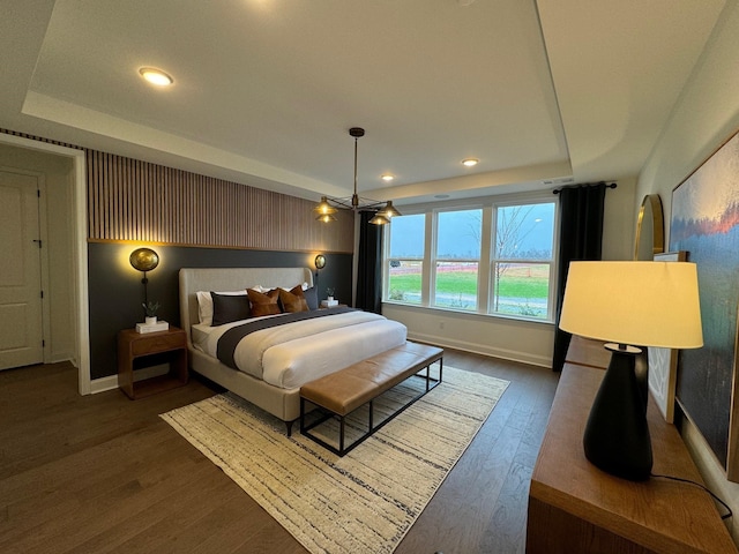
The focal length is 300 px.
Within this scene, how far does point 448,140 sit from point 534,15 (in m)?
1.54

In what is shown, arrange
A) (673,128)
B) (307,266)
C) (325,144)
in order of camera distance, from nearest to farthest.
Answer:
(673,128), (325,144), (307,266)

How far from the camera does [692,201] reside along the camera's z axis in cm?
135

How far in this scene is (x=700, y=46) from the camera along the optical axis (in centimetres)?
137

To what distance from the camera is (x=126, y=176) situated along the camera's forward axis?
3.20 metres

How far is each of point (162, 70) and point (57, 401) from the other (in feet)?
10.5

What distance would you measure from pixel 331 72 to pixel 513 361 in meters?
4.26

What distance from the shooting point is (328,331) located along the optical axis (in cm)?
317

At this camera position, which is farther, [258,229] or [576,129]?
[258,229]

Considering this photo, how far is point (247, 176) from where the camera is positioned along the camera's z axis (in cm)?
380

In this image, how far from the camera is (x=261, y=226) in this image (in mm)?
4512

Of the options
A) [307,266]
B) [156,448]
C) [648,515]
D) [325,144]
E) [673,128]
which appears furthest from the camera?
[307,266]

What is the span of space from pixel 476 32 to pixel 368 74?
69cm

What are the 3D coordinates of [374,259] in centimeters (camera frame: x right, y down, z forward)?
(10, -35, 582)

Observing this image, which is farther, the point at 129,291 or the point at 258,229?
the point at 258,229

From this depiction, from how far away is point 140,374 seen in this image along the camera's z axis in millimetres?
3412

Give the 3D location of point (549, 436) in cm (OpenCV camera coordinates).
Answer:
(78, 69, 130)

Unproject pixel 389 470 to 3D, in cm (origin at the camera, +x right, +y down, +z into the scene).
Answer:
(14, 135, 209)

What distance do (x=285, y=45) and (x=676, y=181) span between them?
2.41m

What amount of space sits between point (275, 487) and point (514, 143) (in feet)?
11.6

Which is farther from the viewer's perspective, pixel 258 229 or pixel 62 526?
pixel 258 229

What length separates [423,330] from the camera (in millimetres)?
5410

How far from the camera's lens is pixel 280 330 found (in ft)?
9.73
